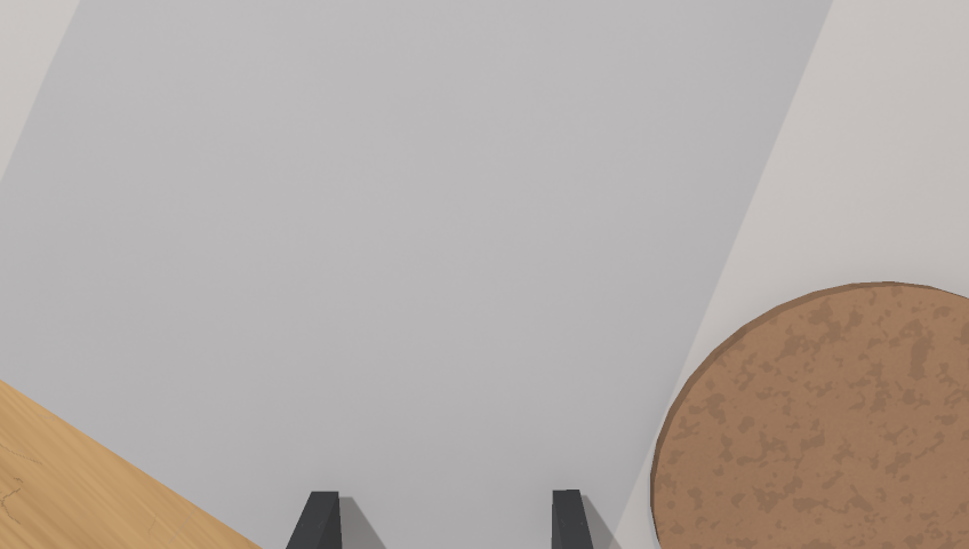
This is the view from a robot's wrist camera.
In the wrist camera image, pointing straight at the coaster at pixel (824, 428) requires the gripper to move up.
The coaster lies at roughly 15.0 centimeters from the camera.
The left/right gap between the gripper fingers and the coaster measures 8.3 centimeters to the right.
